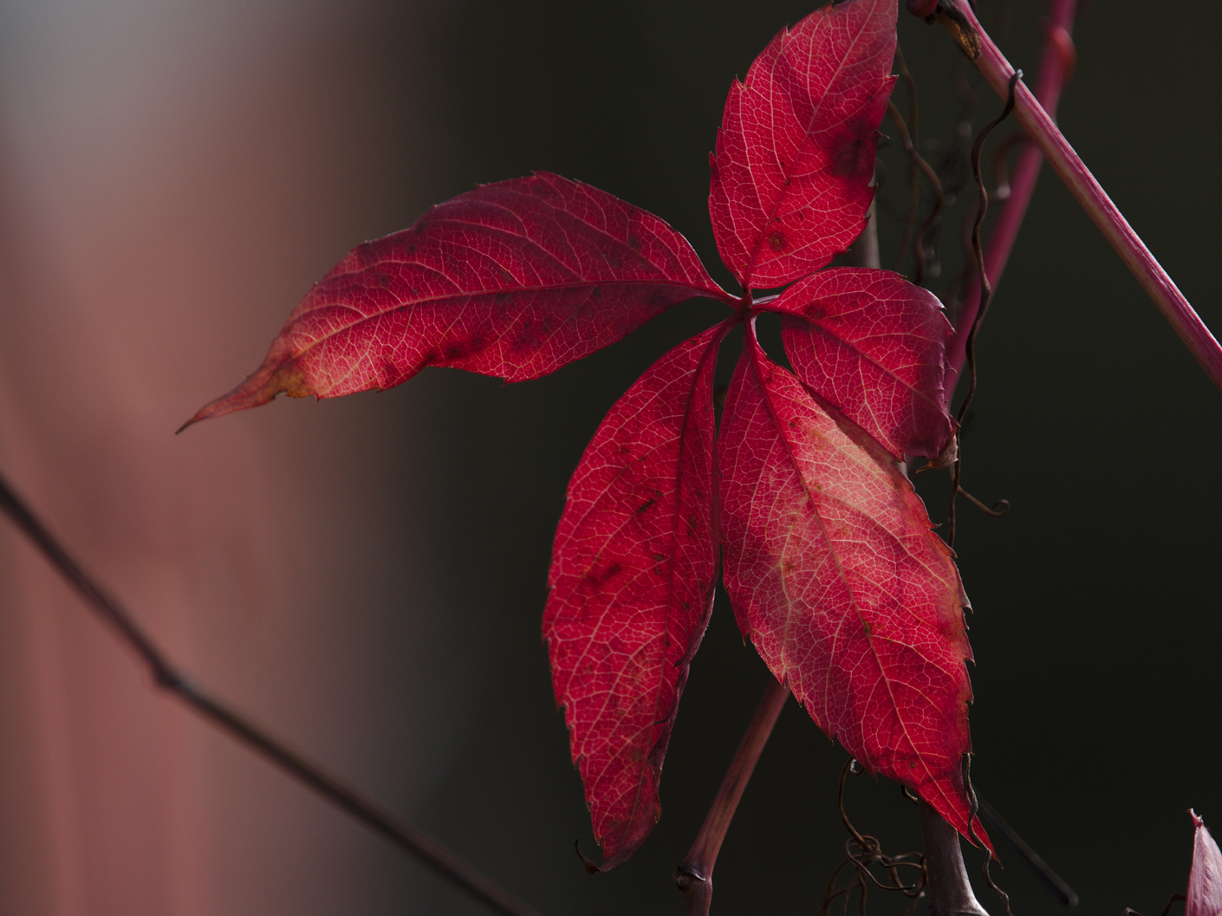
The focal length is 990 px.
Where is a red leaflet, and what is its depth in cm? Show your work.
Location: (635, 588)
Edge pixels: (606, 866), (669, 353)
Size in pixels = sqrt((669 - 606)^2 + (866 - 353)^2) = 517 px
Real size ≈ 6.5 cm
Depth = focal length * real size / size in pixels = 990 * 6.5 / 517 = 12.4 cm
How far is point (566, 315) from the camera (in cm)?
12.2
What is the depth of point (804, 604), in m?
0.12
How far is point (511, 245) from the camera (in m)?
0.12
